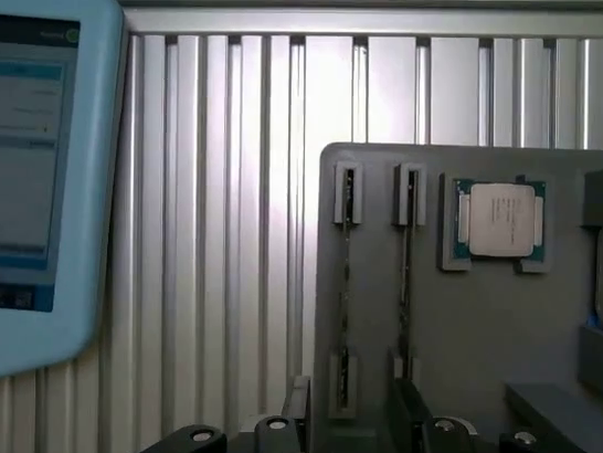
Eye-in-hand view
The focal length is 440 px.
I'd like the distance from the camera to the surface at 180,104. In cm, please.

27.5 cm

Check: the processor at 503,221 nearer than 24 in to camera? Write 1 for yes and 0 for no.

1

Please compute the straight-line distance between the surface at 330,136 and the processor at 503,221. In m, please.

0.114 m

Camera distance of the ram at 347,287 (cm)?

26.2 cm

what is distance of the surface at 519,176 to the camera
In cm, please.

25.5 cm

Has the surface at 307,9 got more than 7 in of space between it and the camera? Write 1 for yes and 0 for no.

1

